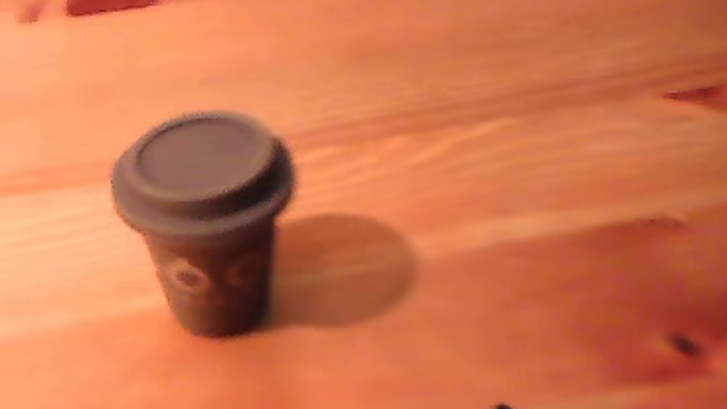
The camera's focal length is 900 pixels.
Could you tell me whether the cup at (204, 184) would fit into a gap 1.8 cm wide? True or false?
False
